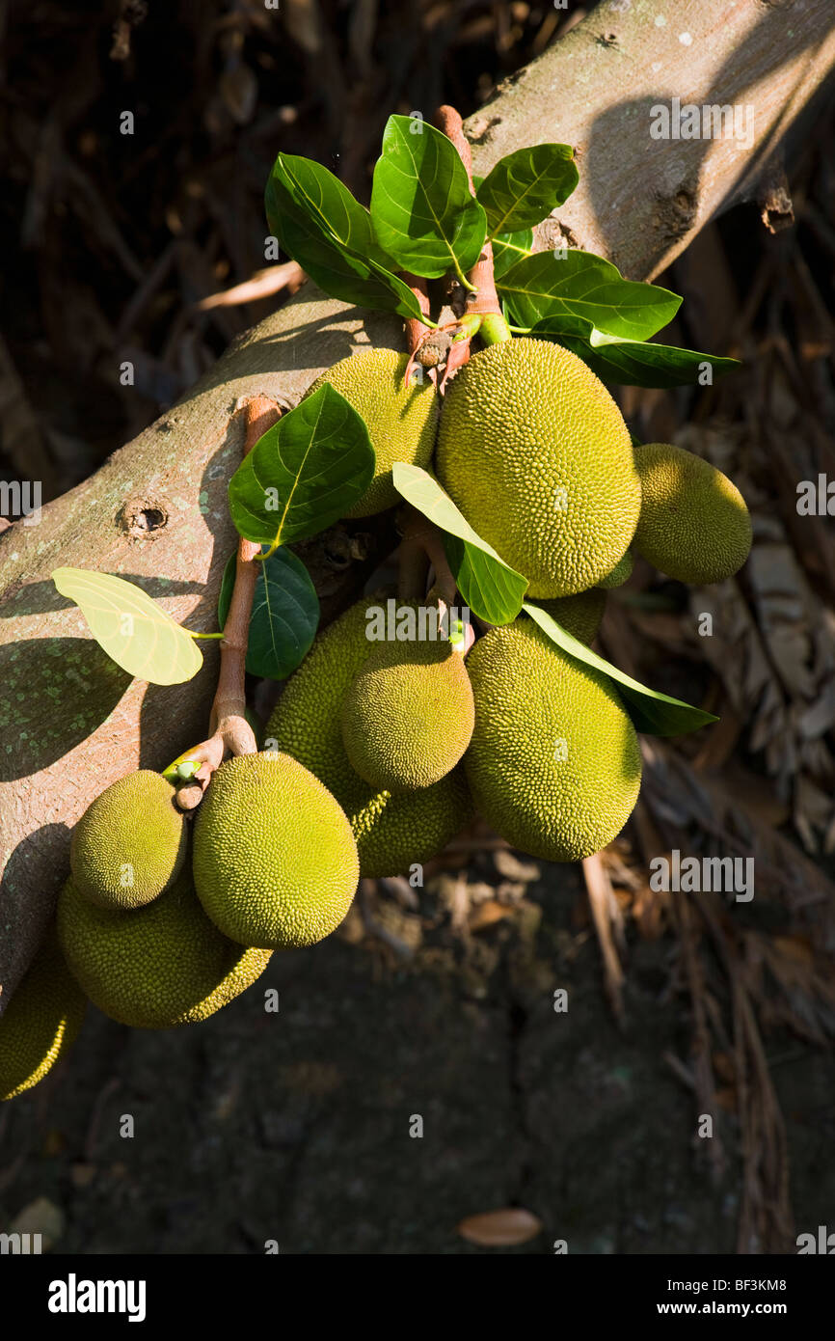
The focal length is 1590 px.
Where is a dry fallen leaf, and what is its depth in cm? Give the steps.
Location: (500, 1227)
Edge pixels: (457, 1231), (542, 1224)
Apparent size = √((542 − 457)² + (1231 − 1224)²) = 85 px
Physical size ≈ 10.0 cm
Distance = focal length × physical size ÷ apparent size = 1590 × 10.0 ÷ 85 = 187.1 cm
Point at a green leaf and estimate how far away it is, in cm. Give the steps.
Location: (631, 354)
Edge pixels: (531, 333), (721, 375)
Apparent size = √((721 − 531)² + (375 − 333)²) = 195 px
Physical size ≈ 14.2 cm
Distance = focal length × physical size ÷ apparent size = 1590 × 14.2 ÷ 195 = 115.8 cm
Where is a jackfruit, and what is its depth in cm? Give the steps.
Location: (330, 763)
Edge pixels: (309, 653), (418, 862)
Apparent size = √((418 − 309)² + (862 − 653)²) = 236 px
Physical size ≈ 16.3 cm
Distance = focal length × physical size ÷ apparent size = 1590 × 16.3 ÷ 236 = 109.8 cm
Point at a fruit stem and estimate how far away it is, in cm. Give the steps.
Location: (233, 645)
Edge pixels: (193, 807), (265, 396)
Apparent size = √((265 − 193)² + (807 − 396)²) = 417 px
Physical size ≈ 28.2 cm
Distance = focal length × physical size ÷ apparent size = 1590 × 28.2 ÷ 417 = 107.5 cm
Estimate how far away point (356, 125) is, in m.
2.116
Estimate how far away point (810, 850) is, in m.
2.112
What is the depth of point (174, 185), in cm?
218.6
